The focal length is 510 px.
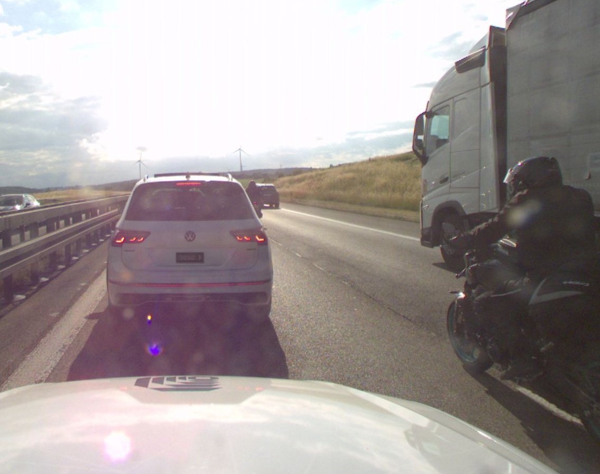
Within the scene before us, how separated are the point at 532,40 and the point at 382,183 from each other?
4166 cm

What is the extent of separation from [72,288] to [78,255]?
15.8ft

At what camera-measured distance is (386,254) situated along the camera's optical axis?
38.1ft

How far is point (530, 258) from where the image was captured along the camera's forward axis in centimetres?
357

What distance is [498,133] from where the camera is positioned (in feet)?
28.0

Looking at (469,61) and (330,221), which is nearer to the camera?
(469,61)

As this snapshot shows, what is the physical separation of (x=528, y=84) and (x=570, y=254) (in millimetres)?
4993

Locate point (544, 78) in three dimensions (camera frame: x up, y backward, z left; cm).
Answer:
(204, -743, -301)

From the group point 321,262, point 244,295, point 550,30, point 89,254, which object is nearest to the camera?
point 244,295

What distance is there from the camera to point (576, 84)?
6.94 metres

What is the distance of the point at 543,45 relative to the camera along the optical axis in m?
7.42

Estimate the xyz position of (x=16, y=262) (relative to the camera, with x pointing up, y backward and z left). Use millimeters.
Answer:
(-380, -6138, 3711)

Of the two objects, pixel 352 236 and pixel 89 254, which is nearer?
pixel 89 254

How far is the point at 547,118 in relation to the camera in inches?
292

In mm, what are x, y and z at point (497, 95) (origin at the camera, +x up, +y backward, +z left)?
(2135, -8559, -2832)

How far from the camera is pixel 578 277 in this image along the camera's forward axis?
3.25 metres

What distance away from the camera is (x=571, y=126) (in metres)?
7.06

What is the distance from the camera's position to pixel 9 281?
22.7 feet

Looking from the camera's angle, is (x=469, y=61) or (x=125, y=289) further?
(x=469, y=61)

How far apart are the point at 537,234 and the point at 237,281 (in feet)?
8.75

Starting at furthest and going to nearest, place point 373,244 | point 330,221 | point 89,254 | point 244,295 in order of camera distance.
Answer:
point 330,221 → point 373,244 → point 89,254 → point 244,295

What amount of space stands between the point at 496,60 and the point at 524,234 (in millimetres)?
6038

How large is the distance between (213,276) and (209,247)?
30cm
